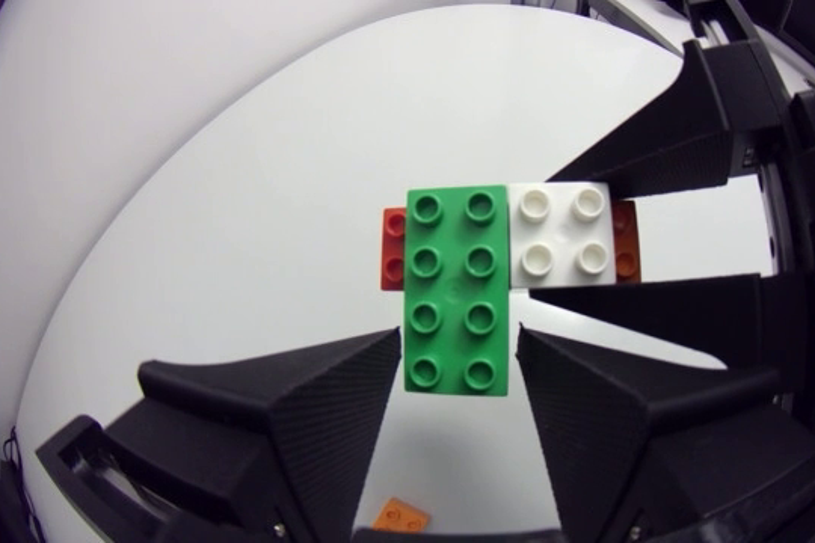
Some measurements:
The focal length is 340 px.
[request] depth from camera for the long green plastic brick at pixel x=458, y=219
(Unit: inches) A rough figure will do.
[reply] 4 in
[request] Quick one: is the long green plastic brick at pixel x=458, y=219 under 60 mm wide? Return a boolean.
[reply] True
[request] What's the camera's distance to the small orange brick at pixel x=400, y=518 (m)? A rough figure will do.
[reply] 0.18 m
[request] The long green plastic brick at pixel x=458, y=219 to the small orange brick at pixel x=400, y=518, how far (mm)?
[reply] 214 mm
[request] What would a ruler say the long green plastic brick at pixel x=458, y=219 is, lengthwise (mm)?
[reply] 59 mm
